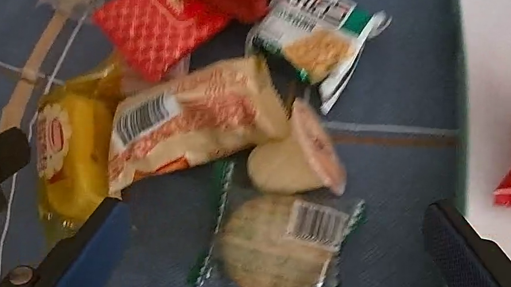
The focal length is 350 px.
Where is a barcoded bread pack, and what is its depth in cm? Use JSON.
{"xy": [193, 129], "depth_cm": 16.7}
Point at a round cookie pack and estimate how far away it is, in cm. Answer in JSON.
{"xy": [274, 249], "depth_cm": 14.7}
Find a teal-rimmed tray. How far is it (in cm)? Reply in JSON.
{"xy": [468, 140], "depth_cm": 14.4}
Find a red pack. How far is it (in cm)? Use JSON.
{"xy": [165, 14], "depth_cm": 19.6}
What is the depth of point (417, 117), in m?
0.18
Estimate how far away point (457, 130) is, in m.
0.17
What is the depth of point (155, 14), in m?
0.20
